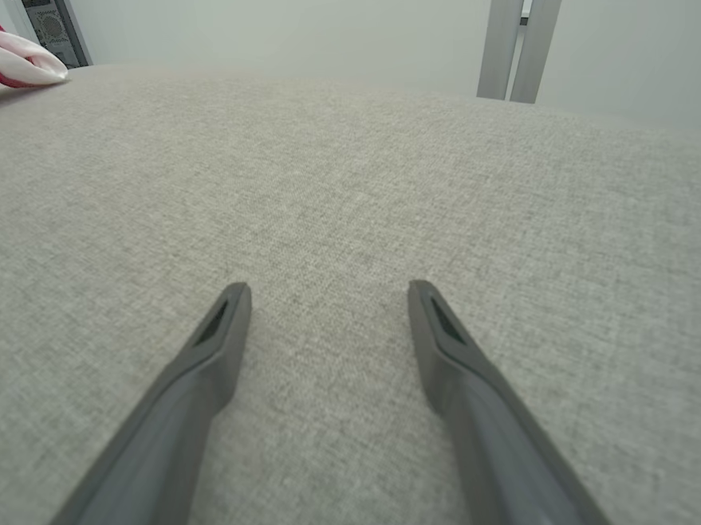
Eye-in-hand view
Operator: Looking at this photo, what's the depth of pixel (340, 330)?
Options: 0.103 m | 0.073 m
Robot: 0.103 m
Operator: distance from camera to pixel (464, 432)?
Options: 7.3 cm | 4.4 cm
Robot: 7.3 cm
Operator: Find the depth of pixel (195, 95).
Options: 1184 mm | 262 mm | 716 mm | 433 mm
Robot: 262 mm
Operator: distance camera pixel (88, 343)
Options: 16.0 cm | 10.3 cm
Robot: 10.3 cm
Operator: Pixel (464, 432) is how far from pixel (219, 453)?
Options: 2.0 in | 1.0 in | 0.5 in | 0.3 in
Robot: 2.0 in
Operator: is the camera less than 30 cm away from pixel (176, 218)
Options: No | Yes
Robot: Yes
